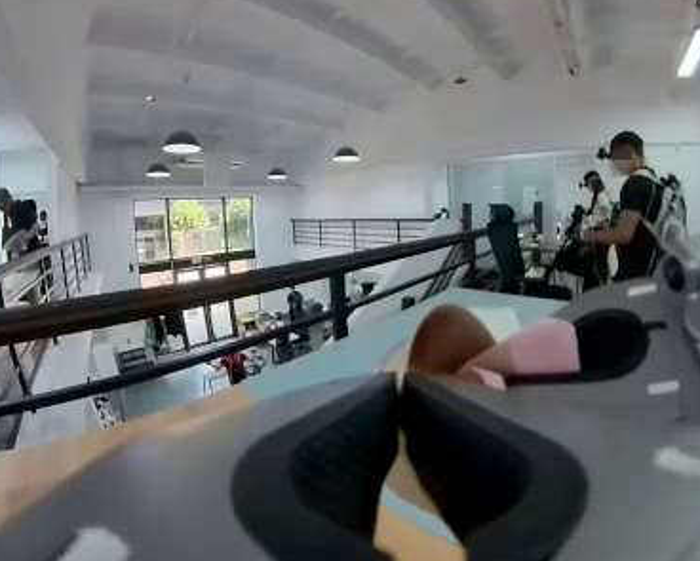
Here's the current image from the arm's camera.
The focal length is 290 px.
How far does the spot at pixel x=286, y=77 lie from the point of view of this shot in m? Digits only. 4.33
Can you tell me which is farther away, the spot at pixel x=550, y=185 or the spot at pixel x=271, y=35? spot at pixel x=550, y=185
Which is nearer to us in this shot, the spot at pixel x=204, y=400 or the spot at pixel x=524, y=65? spot at pixel x=204, y=400
I'd like to know which is nearer the camera: the spot at pixel x=345, y=0 or the spot at pixel x=221, y=113. spot at pixel x=345, y=0
How distant is the spot at pixel x=271, y=35 from the spot at pixel x=221, y=113 in m? Digits only. 2.88
